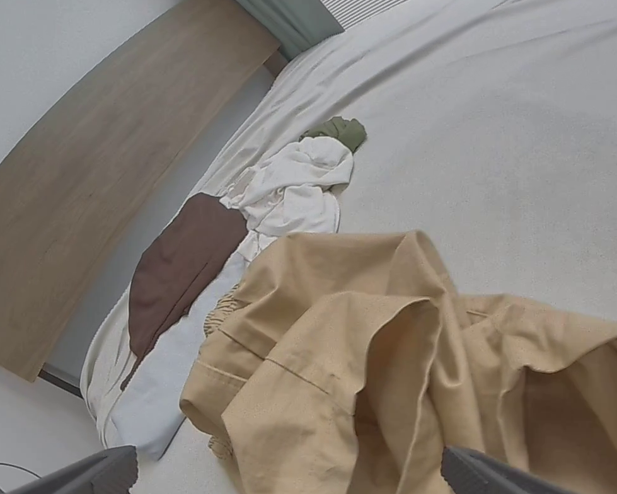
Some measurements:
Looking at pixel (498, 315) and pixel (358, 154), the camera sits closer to pixel (498, 315).
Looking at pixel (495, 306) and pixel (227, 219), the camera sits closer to pixel (495, 306).
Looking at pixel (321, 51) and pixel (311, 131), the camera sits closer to pixel (311, 131).
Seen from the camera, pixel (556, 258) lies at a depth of 0.206 m.
